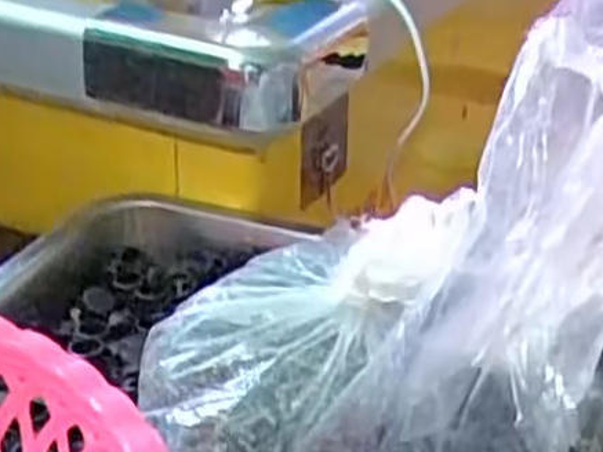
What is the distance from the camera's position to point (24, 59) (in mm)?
590

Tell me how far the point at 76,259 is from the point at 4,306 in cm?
4.7

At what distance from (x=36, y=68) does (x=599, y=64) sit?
0.307 m

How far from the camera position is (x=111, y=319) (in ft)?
1.763

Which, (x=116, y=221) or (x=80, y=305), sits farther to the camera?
(x=116, y=221)

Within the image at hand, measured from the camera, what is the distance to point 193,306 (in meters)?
0.463

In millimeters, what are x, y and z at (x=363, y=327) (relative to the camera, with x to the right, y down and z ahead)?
(27, 44, 444)

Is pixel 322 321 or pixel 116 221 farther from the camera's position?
pixel 116 221

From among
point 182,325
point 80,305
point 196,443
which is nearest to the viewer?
point 196,443

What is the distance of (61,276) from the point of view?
536 millimetres

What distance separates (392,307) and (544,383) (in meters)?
0.072

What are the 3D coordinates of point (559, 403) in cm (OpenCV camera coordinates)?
(10.8, 7.4, 42.5)

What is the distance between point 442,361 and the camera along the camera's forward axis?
422 millimetres

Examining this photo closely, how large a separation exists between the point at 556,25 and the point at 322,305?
0.153m

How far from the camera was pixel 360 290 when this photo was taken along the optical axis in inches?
17.06

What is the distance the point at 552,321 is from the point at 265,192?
0.235m

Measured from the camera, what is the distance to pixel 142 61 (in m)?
0.548

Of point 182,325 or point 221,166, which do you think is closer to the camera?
point 182,325

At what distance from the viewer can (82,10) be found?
1.890 ft

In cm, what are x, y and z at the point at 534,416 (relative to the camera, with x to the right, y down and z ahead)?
(9.8, 8.0, 42.5)

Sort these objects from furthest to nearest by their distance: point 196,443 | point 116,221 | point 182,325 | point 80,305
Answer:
point 116,221
point 80,305
point 182,325
point 196,443

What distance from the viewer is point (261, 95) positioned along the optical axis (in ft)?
1.898

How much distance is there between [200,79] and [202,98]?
0.016 m
